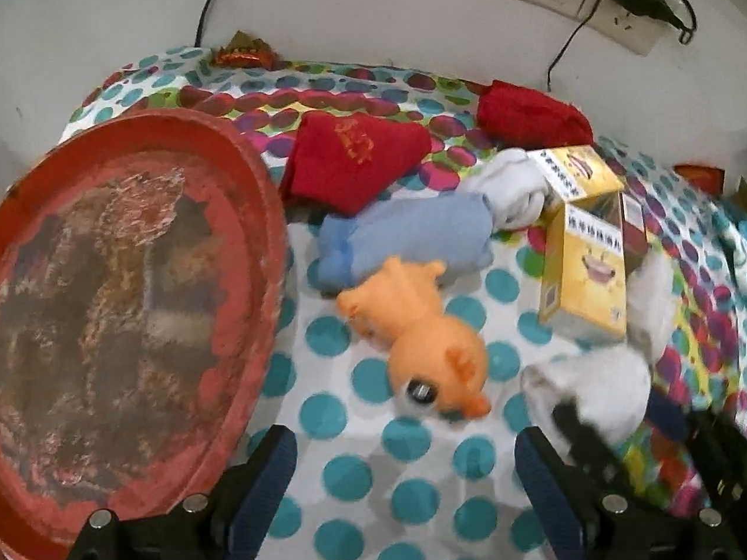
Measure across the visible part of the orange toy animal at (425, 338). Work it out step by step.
Physical size: about 7.6 cm
Edge pixels: (380, 270), (478, 417)
Apparent size = sqrt((478 - 380)^2 + (417 - 270)^2) = 177 px
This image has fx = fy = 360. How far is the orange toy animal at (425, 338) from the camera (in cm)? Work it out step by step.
Distance = focal length * physical size / apparent size = 360 * 7.6 / 177 = 15.5 cm
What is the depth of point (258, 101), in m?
0.250
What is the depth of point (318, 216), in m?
0.215
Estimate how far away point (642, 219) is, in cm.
23.1
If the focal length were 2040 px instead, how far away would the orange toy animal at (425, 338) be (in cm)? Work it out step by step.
Distance = focal length * physical size / apparent size = 2040 * 7.6 / 177 = 87.6 cm
